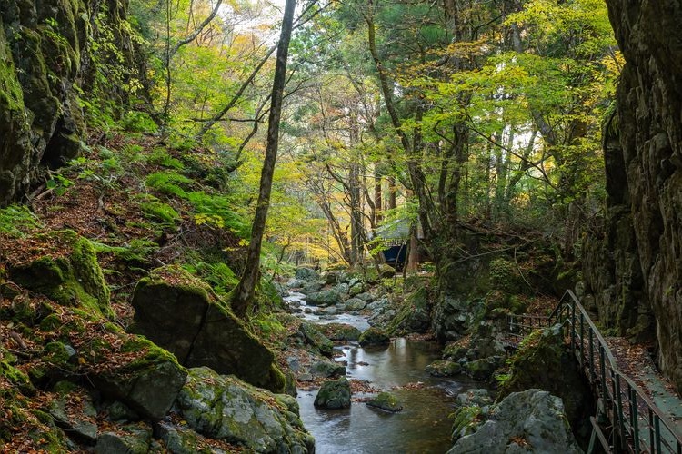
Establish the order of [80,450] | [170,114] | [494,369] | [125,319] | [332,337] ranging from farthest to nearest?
1. [332,337]
2. [170,114]
3. [494,369]
4. [125,319]
5. [80,450]

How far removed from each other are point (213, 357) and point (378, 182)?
76.9ft

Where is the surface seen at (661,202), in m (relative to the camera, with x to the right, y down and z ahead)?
(4.73, -0.37, 7.32)

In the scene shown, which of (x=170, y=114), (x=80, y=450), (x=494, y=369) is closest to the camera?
(x=80, y=450)

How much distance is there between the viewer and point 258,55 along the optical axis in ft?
66.1

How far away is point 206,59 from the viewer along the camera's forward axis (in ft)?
55.6

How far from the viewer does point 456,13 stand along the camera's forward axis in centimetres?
1858

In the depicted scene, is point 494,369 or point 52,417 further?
point 494,369

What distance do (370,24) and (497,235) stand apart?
9.51 meters

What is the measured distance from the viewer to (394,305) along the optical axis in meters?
23.5

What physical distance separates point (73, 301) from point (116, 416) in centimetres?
167

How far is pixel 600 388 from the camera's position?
761 centimetres

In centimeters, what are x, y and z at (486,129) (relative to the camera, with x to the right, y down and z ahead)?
(475, -320, 1625)

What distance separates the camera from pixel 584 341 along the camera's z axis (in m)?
9.15

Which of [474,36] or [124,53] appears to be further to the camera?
[474,36]

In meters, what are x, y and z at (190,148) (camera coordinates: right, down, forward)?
(-4.49, -2.35, 14.81)

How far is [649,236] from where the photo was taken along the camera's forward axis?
8031 millimetres

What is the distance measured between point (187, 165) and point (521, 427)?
36.5 feet

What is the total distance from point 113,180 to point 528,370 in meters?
9.26

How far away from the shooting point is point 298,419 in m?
7.88

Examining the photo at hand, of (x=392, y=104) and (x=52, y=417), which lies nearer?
(x=52, y=417)

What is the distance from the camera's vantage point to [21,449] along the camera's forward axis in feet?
12.9

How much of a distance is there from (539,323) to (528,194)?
7.07m
